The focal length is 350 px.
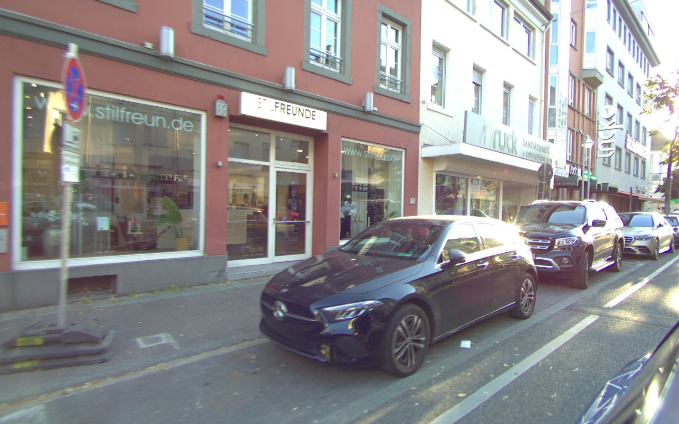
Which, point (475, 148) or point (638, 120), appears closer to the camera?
point (475, 148)

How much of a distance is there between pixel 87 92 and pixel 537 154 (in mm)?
13554

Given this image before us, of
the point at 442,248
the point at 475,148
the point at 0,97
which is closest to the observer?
the point at 442,248

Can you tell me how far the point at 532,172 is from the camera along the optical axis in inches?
580

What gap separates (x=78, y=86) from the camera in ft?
11.3

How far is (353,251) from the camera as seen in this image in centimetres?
444

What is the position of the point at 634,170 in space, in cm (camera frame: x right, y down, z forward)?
(2438, -327, 2959)

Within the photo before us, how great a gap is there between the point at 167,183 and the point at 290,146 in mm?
3971

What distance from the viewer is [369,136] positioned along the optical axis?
895cm

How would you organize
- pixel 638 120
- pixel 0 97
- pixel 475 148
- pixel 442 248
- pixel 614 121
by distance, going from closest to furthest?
pixel 442 248
pixel 0 97
pixel 475 148
pixel 614 121
pixel 638 120

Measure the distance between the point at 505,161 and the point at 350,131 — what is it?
19.3 ft

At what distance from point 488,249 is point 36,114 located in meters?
8.48

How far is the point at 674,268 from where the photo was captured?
928 cm

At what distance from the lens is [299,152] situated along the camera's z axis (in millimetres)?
11143

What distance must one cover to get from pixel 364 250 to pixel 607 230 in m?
6.94

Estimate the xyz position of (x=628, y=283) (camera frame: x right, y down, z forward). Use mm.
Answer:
(5947, 1411, 7380)

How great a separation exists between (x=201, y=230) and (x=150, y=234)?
3.75 meters

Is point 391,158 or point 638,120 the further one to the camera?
point 638,120

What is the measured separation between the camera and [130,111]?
6.47 metres

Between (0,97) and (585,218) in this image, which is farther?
(585,218)

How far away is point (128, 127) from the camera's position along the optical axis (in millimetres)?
7899

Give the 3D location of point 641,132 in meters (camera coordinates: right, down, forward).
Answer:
(26.88, -6.83, 31.83)

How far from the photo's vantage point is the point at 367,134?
890 cm
